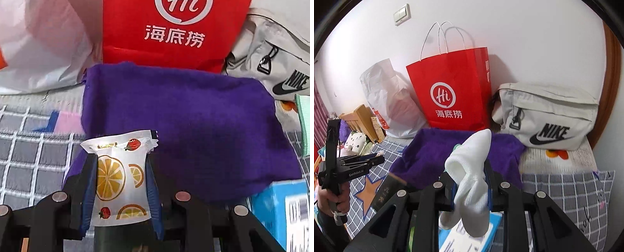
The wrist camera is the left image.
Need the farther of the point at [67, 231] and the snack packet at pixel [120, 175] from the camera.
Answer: The snack packet at pixel [120, 175]
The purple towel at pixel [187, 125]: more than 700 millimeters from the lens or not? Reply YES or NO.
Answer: NO
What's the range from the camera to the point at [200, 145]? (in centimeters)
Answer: About 28.4 centimeters
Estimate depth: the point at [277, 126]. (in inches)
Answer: About 12.5 inches
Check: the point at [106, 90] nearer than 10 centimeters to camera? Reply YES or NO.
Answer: NO
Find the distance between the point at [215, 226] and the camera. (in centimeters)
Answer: About 7.0 centimeters
